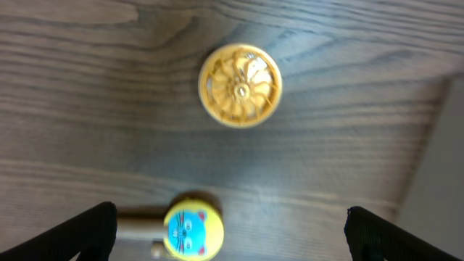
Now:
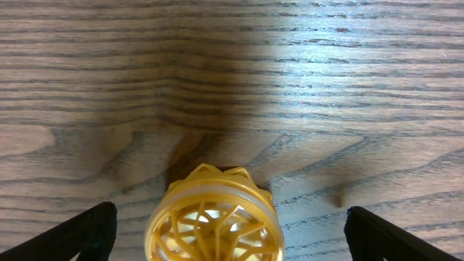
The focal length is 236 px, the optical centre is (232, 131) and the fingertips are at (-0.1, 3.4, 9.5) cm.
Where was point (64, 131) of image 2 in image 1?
[146, 11]
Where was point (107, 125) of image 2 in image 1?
[176, 10]
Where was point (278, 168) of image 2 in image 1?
[281, 53]
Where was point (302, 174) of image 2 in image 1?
[295, 59]
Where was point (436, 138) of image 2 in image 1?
[375, 44]
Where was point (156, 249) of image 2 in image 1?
[207, 82]
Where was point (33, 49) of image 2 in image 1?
out of view
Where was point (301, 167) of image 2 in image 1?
[295, 54]
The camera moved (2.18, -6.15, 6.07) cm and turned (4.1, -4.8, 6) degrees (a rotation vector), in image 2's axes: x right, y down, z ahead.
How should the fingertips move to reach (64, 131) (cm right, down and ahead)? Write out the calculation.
Same point in image 1: (146, 11)
Lens distortion: small
With the camera's turn undone = (146, 11) rotated by (-4.1, 4.8, -6) degrees = (160, 42)
Shift in x = 160 − 64 = 96 px
Pixels from centre = 160 − 232 = -72 px
Depth = (focal length × move right − pixels from centre × move ahead) ÷ shift = (236 × 2.18 − (-72) × 6.07) ÷ 96 = (514.48 − (-437.04)) ÷ 96 = 951.52 ÷ 96 = 9.9 cm
Right of the camera = (x − centre x) × depth ÷ focal length = (64 − 232) × 9.9 ÷ 236 = -7.0 cm
Down from the camera = (y − centre y) × depth ÷ focal length = (131 − 131) × 9.9 ÷ 236 = 0.0 cm
Offset = (right, down, depth) − fingertips = (-7.0, 0.0, 9.9) − (-0.1, 3.4, 9.5) = (-6.9, -3.4, 0.4) cm
Between the fingers? no
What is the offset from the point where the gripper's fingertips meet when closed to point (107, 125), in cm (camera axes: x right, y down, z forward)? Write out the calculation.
Same point in image 1: (176, 10)
Lens distortion: small
With the camera's turn undone = (176, 10) rotated by (-4.1, 4.8, -6) degrees = (187, 38)
Shift in y = 38 − 125 = -87 px
Pixels from centre = 38 − 131 = -93 px
Depth = (focal length × move down − pixels from centre × move ahead) ÷ shift = (236 × (-6.15) − (-93) × 6.07) ÷ (-87) = (-1451.4 − (-564.51)) ÷ (-87) = -886.89 ÷ (-87) = 10.2 cm
Right of the camera = (x − centre x) × depth ÷ focal length = (107 − 232) × 10.2 ÷ 236 = -5.4 cm
Down from the camera = (y − centre y) × depth ÷ focal length = (125 − 131) × 10.2 ÷ 236 = -0.3 cm
Offset = (right, down, depth) − fingertips = (-5.4, -0.3, 10.2) − (-0.1, 3.4, 9.5) = (-5.3, -3.7, 0.7) cm
Between the fingers? no
